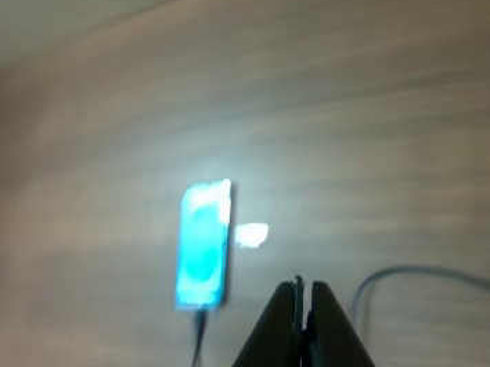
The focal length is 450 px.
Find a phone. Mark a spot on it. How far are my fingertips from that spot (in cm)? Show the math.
Where the fingertips would meet: at (303, 303), depth ≈ 9.5 cm
Phone: at (205, 213), depth ≈ 56.4 cm
Forward = object depth - fingertip depth = 56.4 - 9.5 = 46.9 cm
Right of the fingertips ≈ -12.4 cm
Down from the fingertips ≈ 6.0 cm
Distance = sqrt(forward^2 + right^2 + down^2) = sqrt(46.9^2 + (-12.4)^2 + 6.0^2) = 48.9 cm
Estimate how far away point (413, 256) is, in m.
0.438
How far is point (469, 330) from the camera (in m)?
0.397
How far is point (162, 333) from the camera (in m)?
0.548
